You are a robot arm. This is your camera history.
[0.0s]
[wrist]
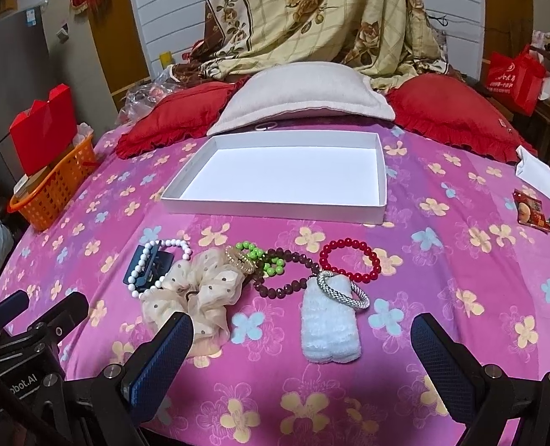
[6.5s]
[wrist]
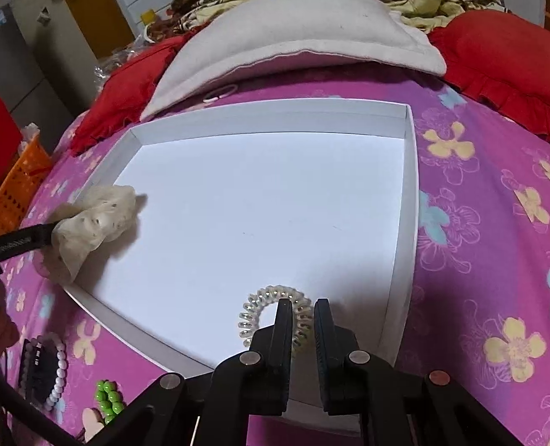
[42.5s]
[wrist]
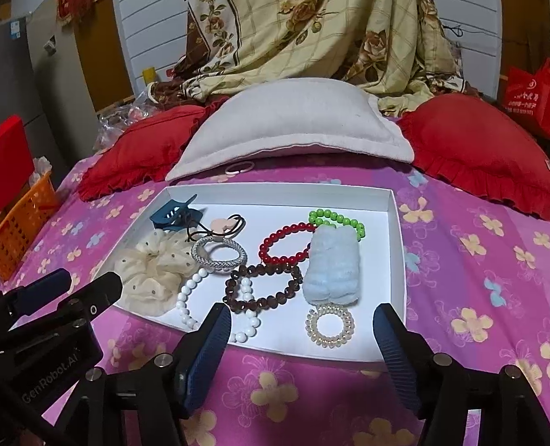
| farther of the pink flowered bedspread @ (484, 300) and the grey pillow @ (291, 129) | the grey pillow |
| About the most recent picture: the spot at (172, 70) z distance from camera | 972mm |
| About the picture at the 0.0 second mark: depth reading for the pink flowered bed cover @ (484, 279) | 222mm |
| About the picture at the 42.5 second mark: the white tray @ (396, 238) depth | 243mm |
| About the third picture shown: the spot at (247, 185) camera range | 349mm |
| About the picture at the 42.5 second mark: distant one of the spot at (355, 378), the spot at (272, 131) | the spot at (272, 131) |
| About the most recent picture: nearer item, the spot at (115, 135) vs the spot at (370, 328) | the spot at (370, 328) |
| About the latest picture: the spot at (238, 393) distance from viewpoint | 174mm |
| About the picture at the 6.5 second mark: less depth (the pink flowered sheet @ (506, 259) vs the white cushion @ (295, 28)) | the pink flowered sheet |
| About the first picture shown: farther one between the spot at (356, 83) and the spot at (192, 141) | the spot at (192, 141) |
